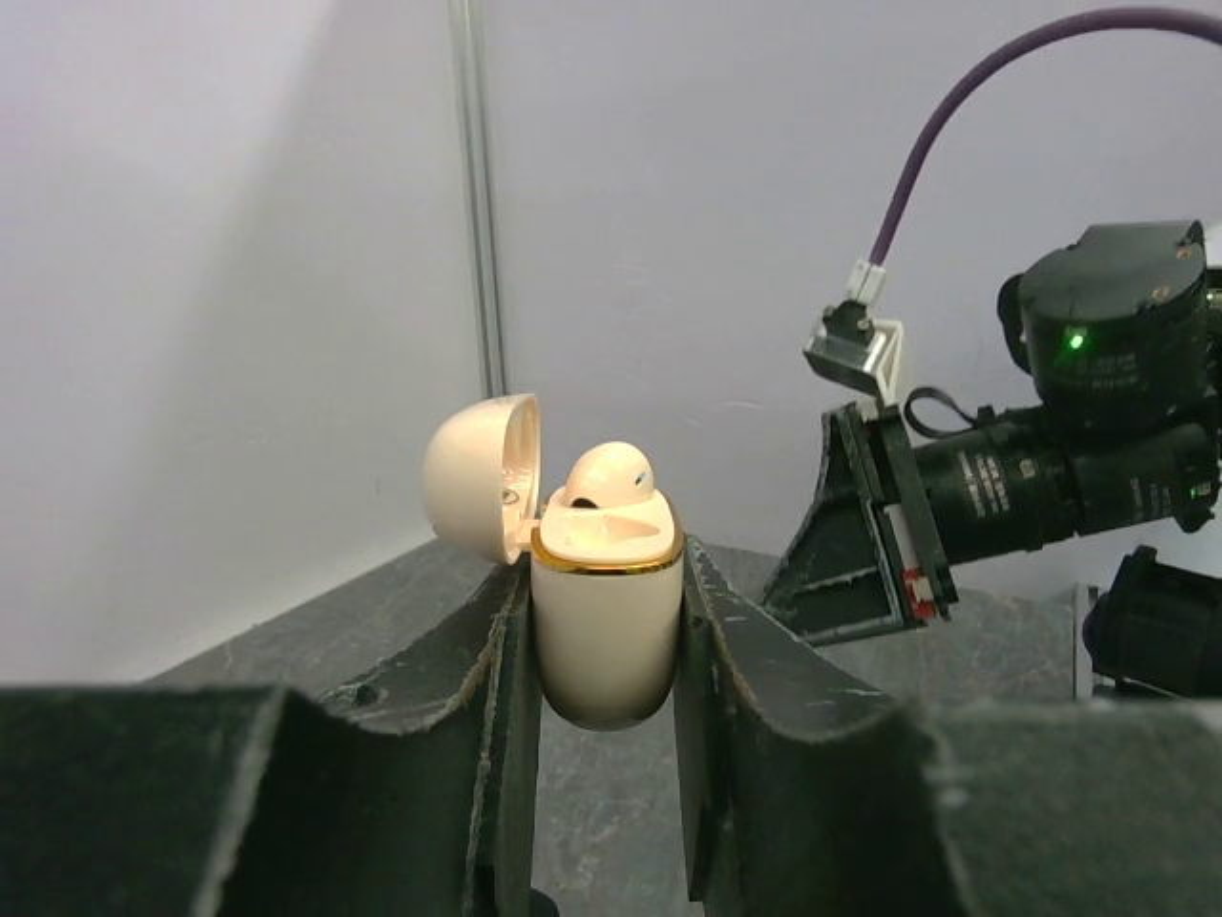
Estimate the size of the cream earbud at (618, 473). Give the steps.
Real size ≈ 1.5 cm
Opposite edges: (568, 481), (650, 469)
Size in the image = √((650 − 568)² + (481 − 469)²) = 83 px
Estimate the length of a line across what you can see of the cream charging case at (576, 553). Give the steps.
Real size ≈ 5.2 cm
Opposite edges: (477, 404), (667, 689)
Size in the image = √((667 − 477)² + (689 − 404)²) = 343 px
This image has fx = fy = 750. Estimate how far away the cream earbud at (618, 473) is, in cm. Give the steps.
Depth = focal length × real size / size in the image = 750 × 1.5 / 83 = 13.6 cm
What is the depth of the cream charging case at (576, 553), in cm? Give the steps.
Depth = focal length × real size / size in the image = 750 × 5.2 / 343 = 11.4 cm
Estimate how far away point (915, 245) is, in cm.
74.5
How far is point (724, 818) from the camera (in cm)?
7.3
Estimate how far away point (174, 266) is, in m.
0.67
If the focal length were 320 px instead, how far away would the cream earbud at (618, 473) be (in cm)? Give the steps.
Depth = focal length × real size / size in the image = 320 × 1.5 / 83 = 5.8 cm
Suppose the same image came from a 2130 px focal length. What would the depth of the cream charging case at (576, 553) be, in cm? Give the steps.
Depth = focal length × real size / size in the image = 2130 × 5.2 / 343 = 32.3 cm
